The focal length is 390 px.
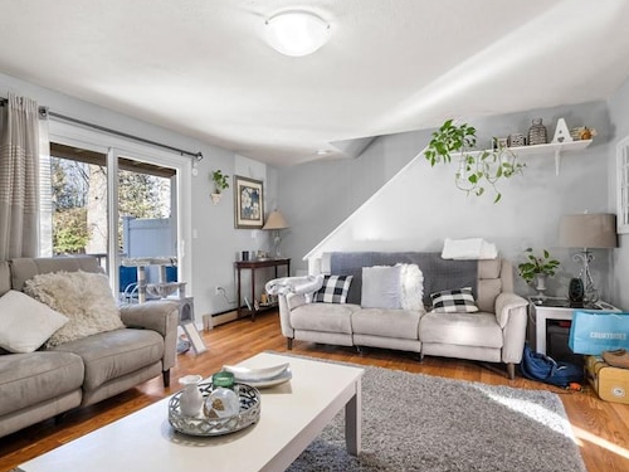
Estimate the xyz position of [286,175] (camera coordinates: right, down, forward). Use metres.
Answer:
(-0.45, -0.94, 5.98)

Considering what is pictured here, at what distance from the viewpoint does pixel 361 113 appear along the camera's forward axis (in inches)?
142

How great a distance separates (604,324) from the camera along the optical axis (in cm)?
274

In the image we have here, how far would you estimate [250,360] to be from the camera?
6.91ft

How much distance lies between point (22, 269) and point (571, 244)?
3.96 meters

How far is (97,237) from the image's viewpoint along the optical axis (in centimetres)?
340

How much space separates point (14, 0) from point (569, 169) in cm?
421

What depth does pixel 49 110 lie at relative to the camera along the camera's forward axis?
2916 millimetres

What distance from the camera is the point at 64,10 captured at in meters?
1.91

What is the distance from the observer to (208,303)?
459cm

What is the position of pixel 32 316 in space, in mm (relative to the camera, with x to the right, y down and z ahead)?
(-1664, 474, 2222)

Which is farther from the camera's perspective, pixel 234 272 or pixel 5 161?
pixel 234 272

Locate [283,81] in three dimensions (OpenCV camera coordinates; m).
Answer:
(-0.23, -1.15, 2.85)

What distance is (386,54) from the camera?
2462 millimetres

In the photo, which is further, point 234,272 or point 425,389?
point 234,272

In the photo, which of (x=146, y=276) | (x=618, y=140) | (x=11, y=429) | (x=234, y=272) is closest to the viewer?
(x=11, y=429)

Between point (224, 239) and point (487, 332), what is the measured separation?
321cm

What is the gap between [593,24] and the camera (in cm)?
217

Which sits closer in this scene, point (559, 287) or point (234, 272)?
point (559, 287)

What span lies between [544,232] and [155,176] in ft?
12.8

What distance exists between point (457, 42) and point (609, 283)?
2540 millimetres

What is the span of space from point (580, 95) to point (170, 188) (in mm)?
3960

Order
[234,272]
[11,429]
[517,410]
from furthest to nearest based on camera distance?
[234,272] > [517,410] > [11,429]
